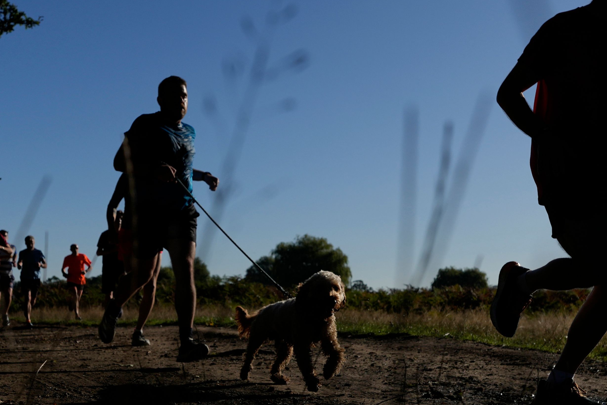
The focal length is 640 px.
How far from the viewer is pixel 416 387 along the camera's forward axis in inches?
157

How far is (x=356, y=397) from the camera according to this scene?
3900mm

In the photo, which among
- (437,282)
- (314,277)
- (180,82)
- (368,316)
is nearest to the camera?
(437,282)

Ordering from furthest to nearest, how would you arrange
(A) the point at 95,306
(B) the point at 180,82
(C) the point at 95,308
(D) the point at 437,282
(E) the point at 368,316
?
(A) the point at 95,306, (C) the point at 95,308, (E) the point at 368,316, (B) the point at 180,82, (D) the point at 437,282

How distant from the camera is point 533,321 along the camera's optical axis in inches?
405

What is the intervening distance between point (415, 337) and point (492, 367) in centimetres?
253

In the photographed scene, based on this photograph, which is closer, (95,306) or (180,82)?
(180,82)

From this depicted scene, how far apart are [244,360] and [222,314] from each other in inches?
216

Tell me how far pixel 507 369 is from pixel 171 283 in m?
20.8

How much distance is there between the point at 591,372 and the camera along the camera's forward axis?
5199 millimetres

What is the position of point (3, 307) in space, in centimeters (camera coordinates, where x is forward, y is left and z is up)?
(823, 374, -130)

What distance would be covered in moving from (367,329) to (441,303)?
24.0ft

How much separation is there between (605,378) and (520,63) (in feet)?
10.1

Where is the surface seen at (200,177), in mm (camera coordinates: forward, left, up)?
(5767, 915, 225)

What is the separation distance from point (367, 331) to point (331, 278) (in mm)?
4301

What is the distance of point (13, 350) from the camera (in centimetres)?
597

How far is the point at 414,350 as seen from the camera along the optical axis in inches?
250

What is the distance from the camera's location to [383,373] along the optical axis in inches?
195

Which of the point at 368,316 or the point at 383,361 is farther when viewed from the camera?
the point at 368,316

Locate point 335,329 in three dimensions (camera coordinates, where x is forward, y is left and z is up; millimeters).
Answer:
(4764, -239, -929)

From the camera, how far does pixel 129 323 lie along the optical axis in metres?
11.3

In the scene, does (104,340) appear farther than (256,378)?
Yes

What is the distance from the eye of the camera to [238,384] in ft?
14.7
